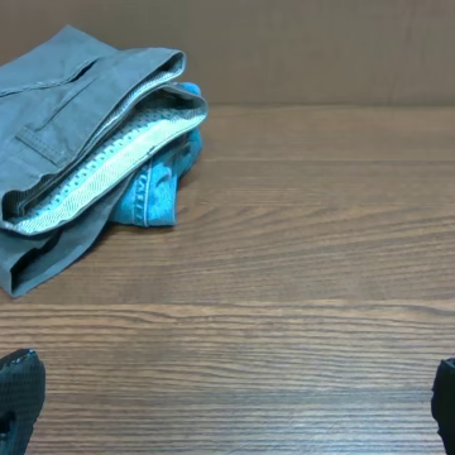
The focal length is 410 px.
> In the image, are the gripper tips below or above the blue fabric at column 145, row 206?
Below.
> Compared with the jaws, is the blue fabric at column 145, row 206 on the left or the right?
Left.
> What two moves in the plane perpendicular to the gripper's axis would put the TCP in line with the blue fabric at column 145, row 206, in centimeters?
Left 8.3 centimetres; down 6.8 centimetres.
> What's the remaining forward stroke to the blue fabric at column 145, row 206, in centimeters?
25.8 centimetres.
